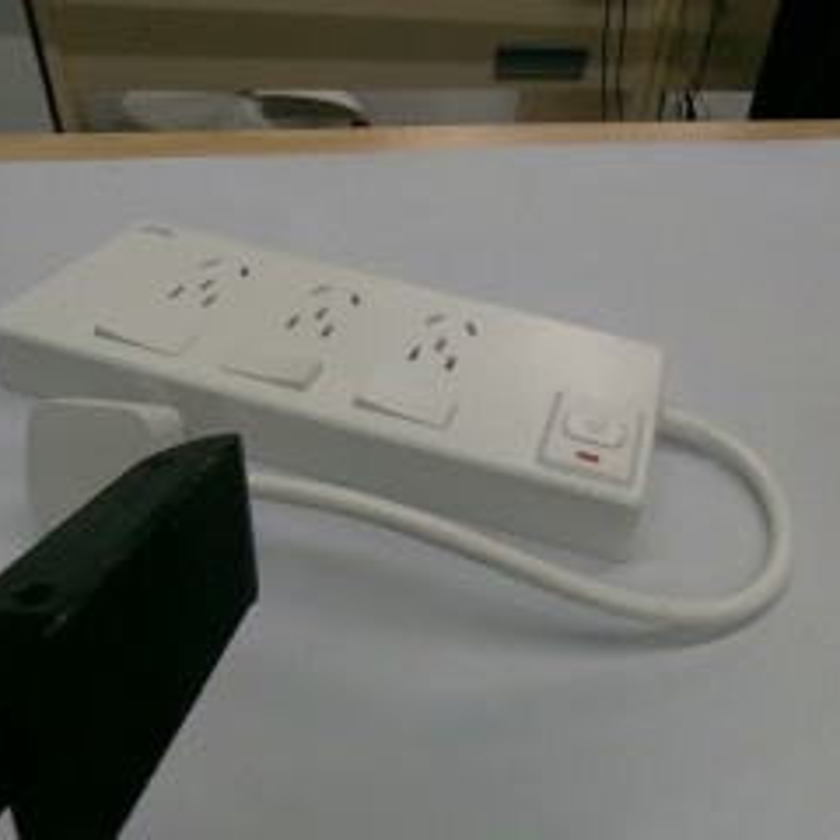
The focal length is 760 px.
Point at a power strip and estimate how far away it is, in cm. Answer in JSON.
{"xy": [442, 400], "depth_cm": 23.6}
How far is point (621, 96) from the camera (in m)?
1.652
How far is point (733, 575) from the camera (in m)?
0.231
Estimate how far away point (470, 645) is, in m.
0.200
